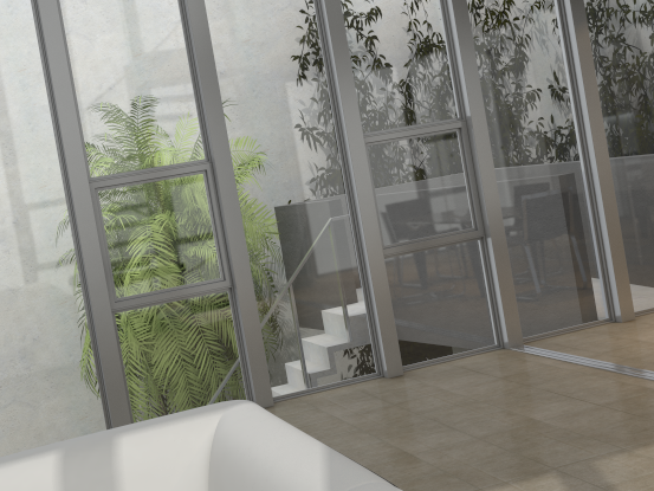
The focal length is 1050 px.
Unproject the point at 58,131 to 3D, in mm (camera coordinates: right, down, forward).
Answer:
(-1647, -696, 6343)

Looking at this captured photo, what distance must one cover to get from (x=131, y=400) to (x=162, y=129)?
1.71 metres

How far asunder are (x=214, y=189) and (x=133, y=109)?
2.37 ft

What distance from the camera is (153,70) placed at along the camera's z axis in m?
6.57

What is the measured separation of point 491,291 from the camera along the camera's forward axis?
24.2 ft

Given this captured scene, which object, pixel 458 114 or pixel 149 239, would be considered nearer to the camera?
pixel 149 239

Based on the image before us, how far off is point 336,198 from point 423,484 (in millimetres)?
2705

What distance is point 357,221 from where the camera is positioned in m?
7.00

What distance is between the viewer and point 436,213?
7.23 m

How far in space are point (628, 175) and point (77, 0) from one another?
4.10 meters

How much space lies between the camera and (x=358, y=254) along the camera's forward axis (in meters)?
7.04

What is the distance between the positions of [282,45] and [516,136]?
181 cm

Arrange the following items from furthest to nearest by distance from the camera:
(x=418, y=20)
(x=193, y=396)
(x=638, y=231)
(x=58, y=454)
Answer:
(x=638, y=231)
(x=418, y=20)
(x=193, y=396)
(x=58, y=454)

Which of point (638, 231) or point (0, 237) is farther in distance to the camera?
point (638, 231)

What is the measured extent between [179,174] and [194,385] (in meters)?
1.34

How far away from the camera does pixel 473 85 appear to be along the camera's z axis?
719 centimetres

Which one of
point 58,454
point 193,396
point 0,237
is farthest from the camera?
point 193,396

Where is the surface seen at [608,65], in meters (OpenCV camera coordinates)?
(2.04, -1.31, 7.68)

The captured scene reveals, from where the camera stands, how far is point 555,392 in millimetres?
5934

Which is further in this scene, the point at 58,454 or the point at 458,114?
the point at 458,114

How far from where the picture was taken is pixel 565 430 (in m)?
5.17

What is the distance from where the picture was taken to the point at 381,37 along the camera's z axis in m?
7.08

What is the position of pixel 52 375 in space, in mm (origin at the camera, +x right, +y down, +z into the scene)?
(-1681, 797, 6387)
